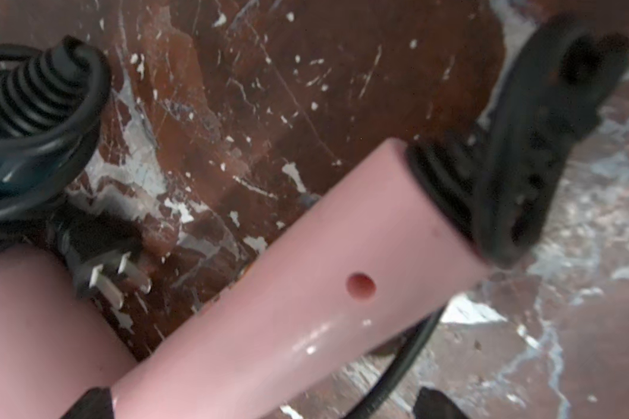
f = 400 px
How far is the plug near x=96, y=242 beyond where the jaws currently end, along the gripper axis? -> ~63 mm.
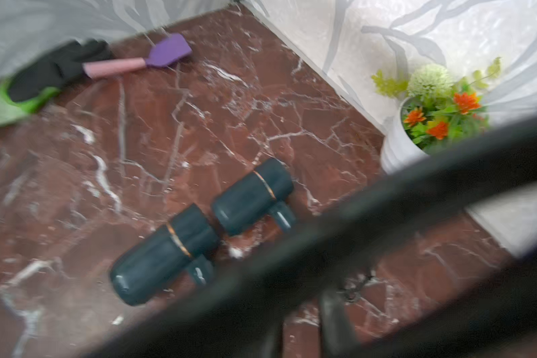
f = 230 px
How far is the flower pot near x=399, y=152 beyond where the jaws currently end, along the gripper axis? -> ~277 mm.
